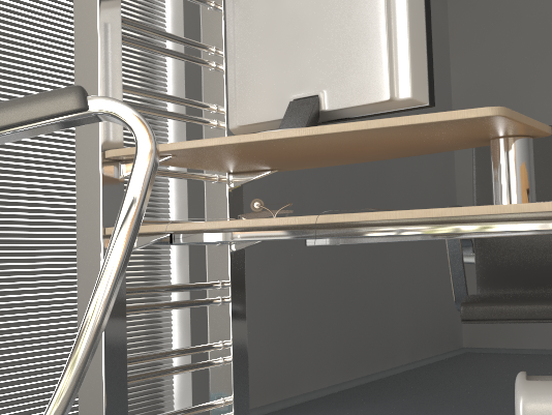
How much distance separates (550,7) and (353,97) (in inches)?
183

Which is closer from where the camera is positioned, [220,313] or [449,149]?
[449,149]

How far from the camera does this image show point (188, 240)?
180 cm

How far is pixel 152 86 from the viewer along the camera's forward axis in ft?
11.6

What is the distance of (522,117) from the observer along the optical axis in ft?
5.10

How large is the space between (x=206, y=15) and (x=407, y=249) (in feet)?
11.0

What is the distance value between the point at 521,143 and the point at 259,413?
2.46 m

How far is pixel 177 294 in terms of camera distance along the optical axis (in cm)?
360

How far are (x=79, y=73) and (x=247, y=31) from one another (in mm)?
371

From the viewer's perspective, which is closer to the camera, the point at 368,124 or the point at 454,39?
the point at 368,124

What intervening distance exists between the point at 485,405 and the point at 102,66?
8.87 ft

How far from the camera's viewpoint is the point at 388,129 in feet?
5.21

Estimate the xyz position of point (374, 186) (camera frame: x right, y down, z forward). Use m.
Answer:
(0.55, -0.12, 5.12)

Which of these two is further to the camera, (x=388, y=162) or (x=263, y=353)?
(x=388, y=162)

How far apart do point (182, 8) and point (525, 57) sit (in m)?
3.16

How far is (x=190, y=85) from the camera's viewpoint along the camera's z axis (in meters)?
3.65

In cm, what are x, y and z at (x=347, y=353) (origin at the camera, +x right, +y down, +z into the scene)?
(37, 75, 471)

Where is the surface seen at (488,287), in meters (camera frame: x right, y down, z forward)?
(0.64, 0.24, 2.78)

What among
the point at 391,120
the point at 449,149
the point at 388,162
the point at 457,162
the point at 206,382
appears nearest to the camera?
the point at 391,120

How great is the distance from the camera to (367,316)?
4.94 meters

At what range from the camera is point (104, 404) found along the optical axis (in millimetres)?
1862

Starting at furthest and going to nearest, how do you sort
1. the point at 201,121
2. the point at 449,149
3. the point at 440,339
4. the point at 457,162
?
the point at 457,162 → the point at 440,339 → the point at 201,121 → the point at 449,149

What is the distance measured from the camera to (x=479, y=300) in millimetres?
2312
